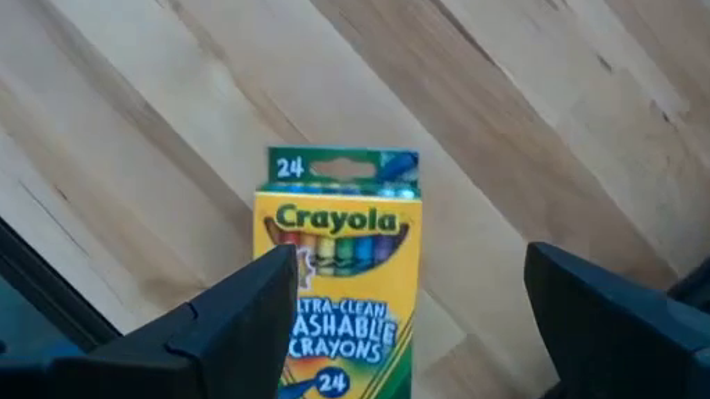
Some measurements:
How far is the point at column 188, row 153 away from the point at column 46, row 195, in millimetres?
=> 74mm
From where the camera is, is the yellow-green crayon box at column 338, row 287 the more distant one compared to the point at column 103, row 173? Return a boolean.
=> false
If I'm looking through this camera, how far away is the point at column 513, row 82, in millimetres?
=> 208mm
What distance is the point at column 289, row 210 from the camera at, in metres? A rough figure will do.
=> 0.19m
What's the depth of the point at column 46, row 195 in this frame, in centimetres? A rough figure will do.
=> 23cm
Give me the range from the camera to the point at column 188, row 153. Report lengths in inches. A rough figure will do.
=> 9in
